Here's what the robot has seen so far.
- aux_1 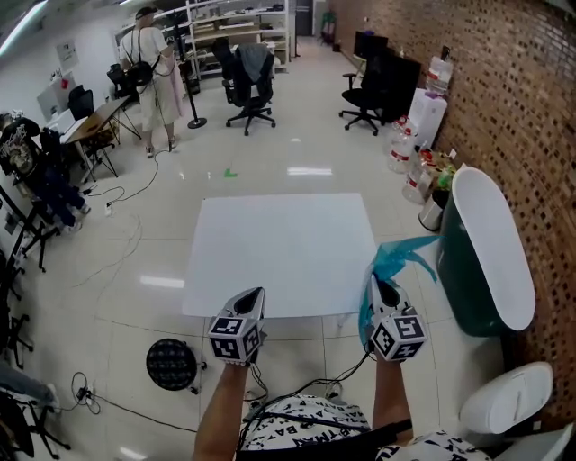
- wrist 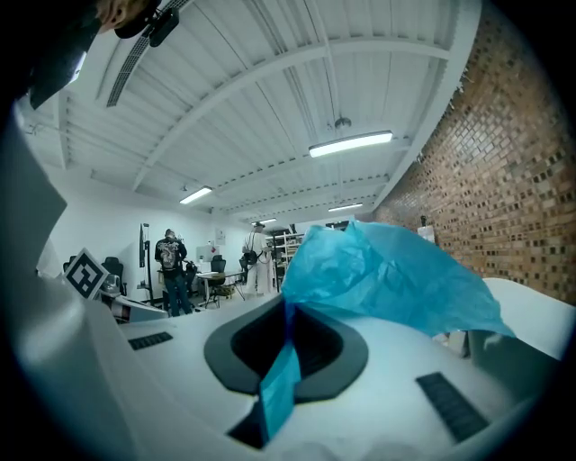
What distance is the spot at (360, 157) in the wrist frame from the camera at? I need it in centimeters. 234
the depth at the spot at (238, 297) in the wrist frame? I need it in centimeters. 334
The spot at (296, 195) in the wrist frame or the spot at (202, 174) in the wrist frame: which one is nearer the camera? spot at (202, 174) in the wrist frame
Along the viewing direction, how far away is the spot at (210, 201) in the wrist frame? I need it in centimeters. 385
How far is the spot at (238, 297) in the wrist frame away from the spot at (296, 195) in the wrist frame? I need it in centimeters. 335
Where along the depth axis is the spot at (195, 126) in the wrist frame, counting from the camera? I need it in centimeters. 136
